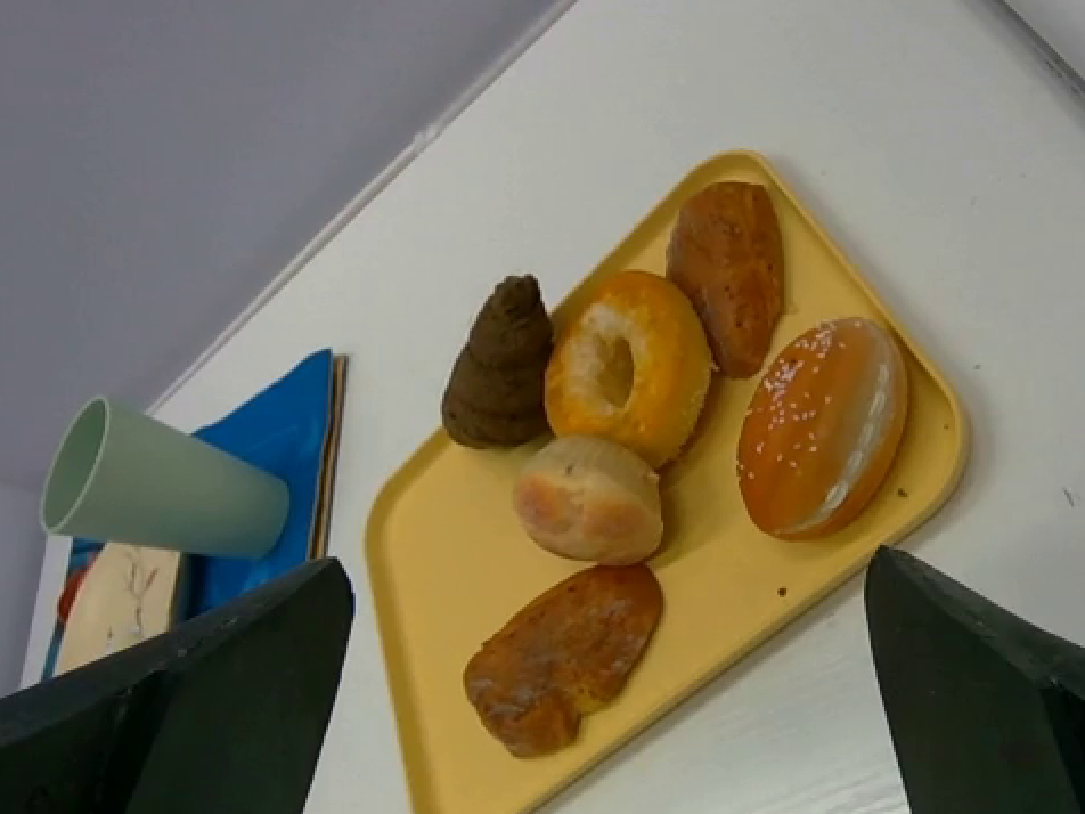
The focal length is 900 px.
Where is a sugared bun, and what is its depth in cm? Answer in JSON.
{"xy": [821, 425], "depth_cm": 30.6}
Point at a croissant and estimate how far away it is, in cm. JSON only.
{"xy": [502, 361], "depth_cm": 41.2}
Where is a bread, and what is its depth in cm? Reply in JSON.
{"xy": [589, 495], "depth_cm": 35.0}
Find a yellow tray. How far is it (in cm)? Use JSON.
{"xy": [425, 705], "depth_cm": 45.1}
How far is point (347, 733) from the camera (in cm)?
48.7
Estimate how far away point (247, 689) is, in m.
0.110
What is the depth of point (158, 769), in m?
0.091
